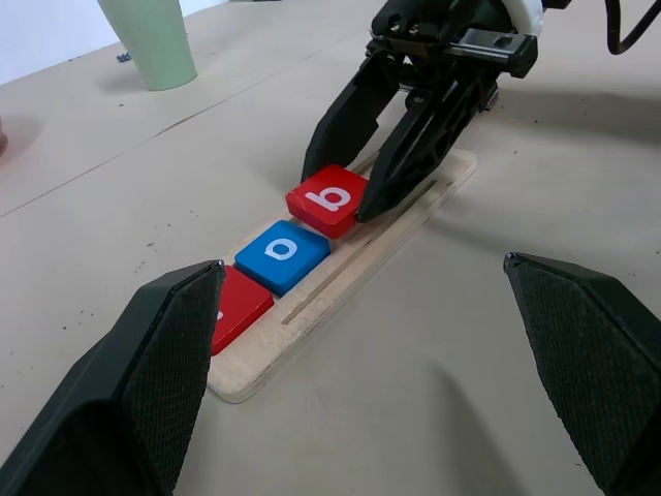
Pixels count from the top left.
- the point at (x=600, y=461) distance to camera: 67 mm
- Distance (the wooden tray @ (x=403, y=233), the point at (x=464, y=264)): 30 mm
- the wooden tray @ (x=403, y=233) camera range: 179 mm
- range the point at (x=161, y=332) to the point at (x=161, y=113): 321 mm
